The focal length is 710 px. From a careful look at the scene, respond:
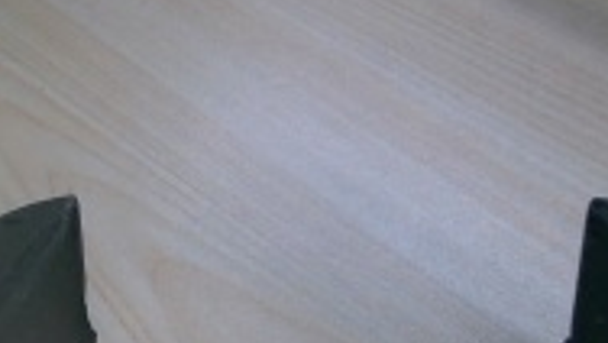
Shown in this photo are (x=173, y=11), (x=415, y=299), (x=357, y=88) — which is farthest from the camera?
(x=173, y=11)

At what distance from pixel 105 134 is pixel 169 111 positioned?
1.9 centimetres

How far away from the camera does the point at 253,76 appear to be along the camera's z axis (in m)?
0.184

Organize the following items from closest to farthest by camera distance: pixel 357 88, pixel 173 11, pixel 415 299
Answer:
pixel 415 299, pixel 357 88, pixel 173 11

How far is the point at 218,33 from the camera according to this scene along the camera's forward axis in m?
0.193

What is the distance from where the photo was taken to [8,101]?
0.669ft

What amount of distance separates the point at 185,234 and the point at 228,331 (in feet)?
0.089

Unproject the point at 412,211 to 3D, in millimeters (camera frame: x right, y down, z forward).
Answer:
(24, 9, 156)

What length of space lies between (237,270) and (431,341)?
0.046 m

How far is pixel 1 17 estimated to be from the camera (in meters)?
0.221

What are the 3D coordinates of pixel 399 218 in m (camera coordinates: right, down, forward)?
(0.021, 0.010, 0.156)

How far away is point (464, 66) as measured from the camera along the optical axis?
0.168m

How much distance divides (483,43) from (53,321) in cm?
12.1

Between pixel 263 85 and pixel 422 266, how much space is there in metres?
0.064

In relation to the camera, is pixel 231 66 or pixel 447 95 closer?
pixel 447 95

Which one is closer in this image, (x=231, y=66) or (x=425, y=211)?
(x=425, y=211)

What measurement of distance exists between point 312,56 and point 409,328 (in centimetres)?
7.4

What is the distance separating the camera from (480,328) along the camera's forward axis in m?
0.141

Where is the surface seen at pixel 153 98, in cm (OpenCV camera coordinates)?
(-4.1, -2.0, 19.0)

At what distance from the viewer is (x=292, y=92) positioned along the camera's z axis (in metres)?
0.178

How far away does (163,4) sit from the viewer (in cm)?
20.4

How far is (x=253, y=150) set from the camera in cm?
17.4

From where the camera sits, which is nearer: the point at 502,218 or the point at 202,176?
the point at 502,218
